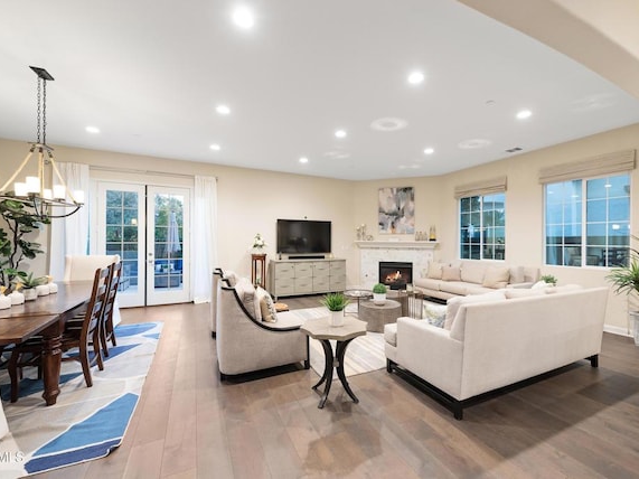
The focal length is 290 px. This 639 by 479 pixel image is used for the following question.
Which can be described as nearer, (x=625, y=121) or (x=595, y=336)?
(x=595, y=336)

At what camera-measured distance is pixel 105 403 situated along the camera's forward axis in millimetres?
2529

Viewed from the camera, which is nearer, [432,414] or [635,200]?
[432,414]

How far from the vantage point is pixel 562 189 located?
4.83 metres

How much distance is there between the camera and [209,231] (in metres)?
6.28

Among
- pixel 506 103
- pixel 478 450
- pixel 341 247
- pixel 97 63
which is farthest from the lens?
pixel 341 247

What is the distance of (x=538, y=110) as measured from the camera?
348 cm

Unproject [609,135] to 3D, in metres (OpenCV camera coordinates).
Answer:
(4.28, -1.53, 4.12)

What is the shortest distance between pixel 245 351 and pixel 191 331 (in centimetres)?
192

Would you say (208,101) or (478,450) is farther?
(208,101)

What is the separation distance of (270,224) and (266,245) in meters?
0.50

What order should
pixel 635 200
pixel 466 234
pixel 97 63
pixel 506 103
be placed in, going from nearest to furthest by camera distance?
pixel 97 63 → pixel 506 103 → pixel 635 200 → pixel 466 234

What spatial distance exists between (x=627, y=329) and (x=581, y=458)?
3.47 metres

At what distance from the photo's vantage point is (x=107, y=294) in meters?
3.28

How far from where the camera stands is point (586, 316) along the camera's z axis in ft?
9.24

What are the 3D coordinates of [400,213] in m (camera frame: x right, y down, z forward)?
(2.07, -0.68, 7.42)

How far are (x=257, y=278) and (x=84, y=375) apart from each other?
12.9 feet

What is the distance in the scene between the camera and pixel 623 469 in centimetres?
165

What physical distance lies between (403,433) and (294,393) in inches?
39.2

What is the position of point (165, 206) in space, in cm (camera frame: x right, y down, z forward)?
(-310, -67, 612)

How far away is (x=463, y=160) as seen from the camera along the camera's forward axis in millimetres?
5791

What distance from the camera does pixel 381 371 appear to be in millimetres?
3031

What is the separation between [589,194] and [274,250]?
237 inches
